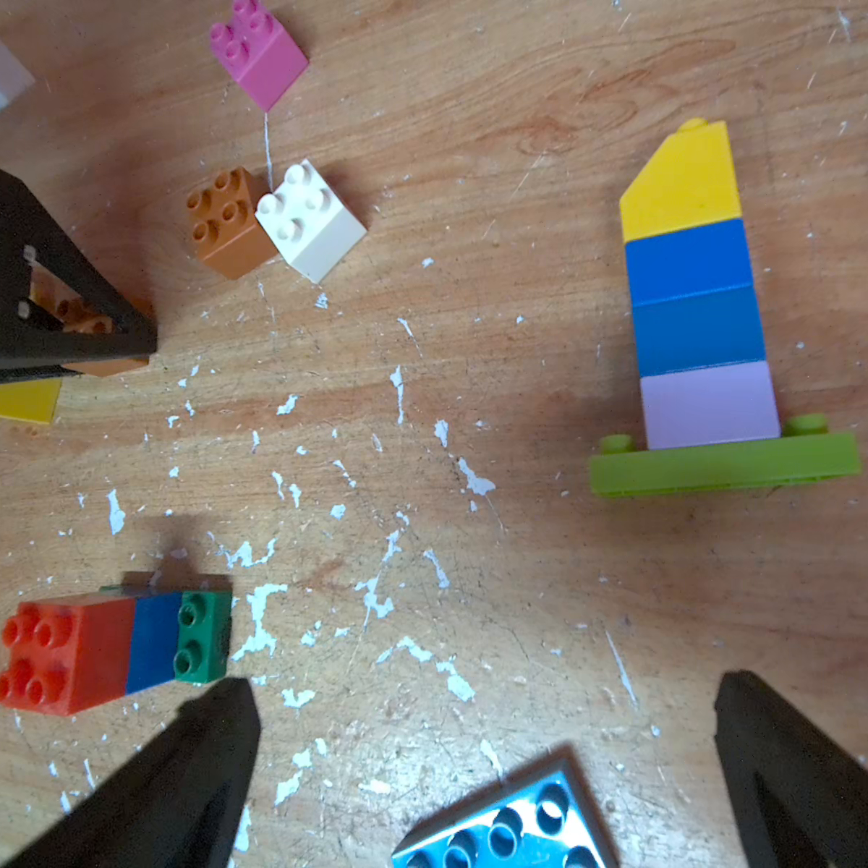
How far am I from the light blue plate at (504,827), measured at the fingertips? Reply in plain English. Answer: Distance from the claw tips to the light blue plate at (504,827) is estimated at 78 millimeters.
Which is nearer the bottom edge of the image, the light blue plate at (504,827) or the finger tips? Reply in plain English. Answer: The light blue plate at (504,827) is closer to the bottom edge than the finger tips.
